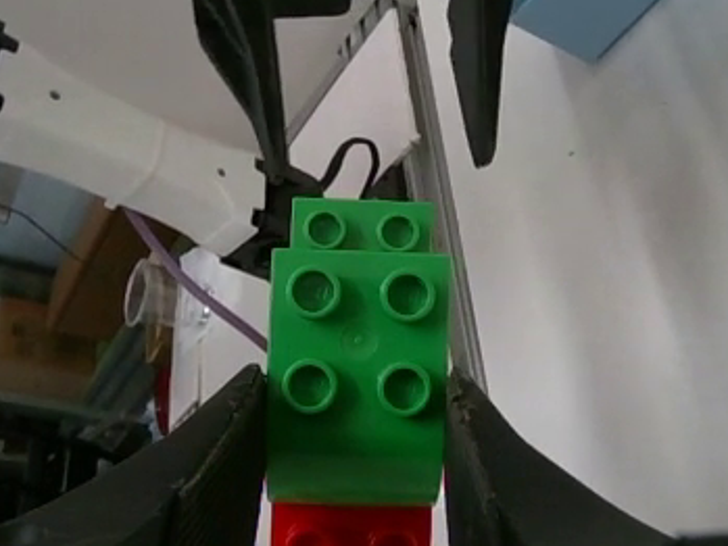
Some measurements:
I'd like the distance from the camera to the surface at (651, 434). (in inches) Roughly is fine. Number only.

17

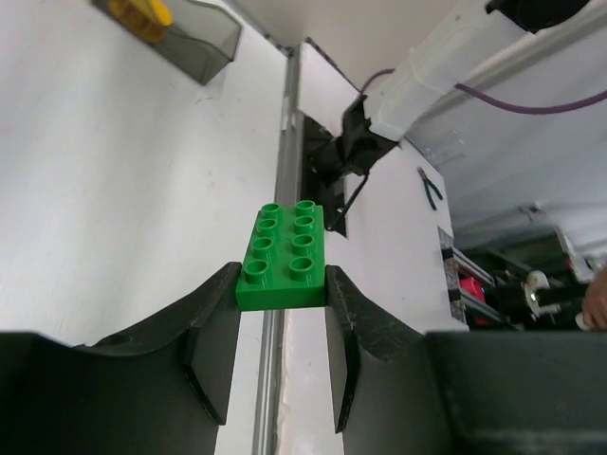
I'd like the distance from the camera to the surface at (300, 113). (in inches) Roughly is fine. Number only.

25

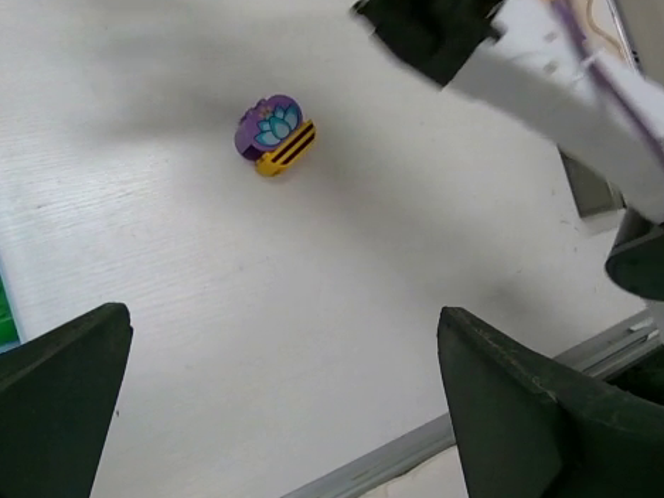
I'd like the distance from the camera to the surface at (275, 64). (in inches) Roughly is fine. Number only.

22

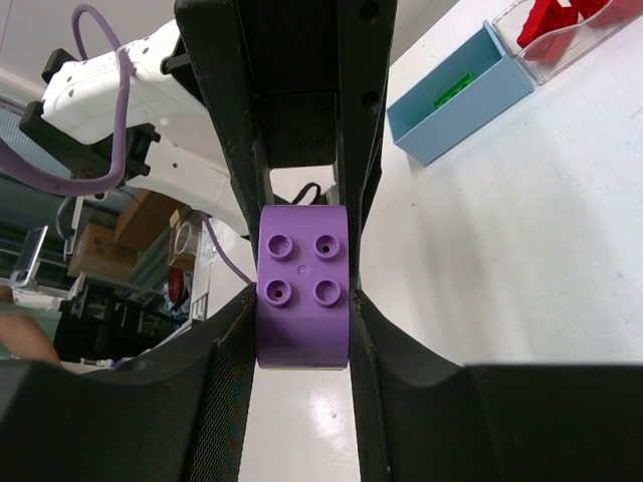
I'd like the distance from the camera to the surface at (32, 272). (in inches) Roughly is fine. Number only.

110

